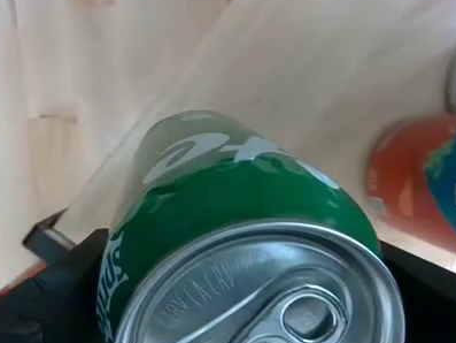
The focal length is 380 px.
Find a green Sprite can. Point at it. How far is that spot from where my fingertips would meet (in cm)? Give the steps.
Where the fingertips would meet: at (245, 249), depth ≈ 10.9 cm
Green Sprite can: at (250, 306), depth ≈ 6.5 cm
Ahead = object depth - fingertip depth = 6.5 - 10.9 = -4.4 cm
Right of the fingertips ≈ -0.3 cm
Down from the fingertips ≈ 0.2 cm
Total distance = √(ahead² + right² + down²) = √((-4.4)² + (-0.3)² + 0.2²) = 4.4 cm
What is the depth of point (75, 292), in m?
0.072
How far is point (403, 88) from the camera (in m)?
0.208
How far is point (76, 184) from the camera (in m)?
0.344
